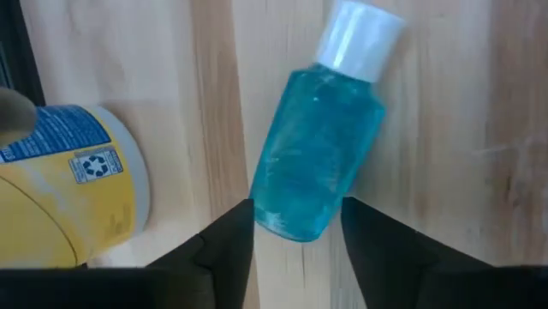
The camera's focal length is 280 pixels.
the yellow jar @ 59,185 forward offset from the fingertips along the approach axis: 0.03 m
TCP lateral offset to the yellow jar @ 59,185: 0.12 m to the left
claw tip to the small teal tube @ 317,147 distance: 0.03 m
